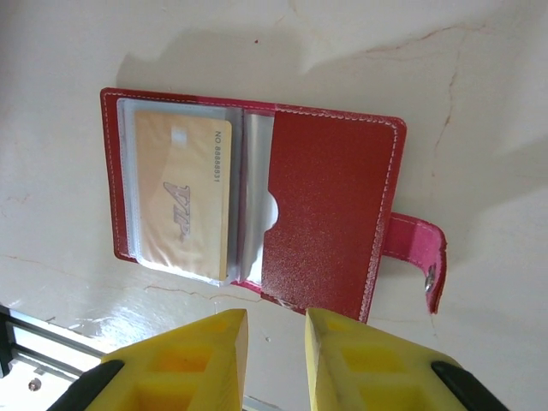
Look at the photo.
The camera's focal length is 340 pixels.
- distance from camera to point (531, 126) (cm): 13.0
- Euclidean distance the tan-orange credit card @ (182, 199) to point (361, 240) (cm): 9.3
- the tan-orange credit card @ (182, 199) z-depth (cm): 17.7
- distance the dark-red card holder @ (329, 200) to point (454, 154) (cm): 5.6
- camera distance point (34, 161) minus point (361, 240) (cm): 6.5
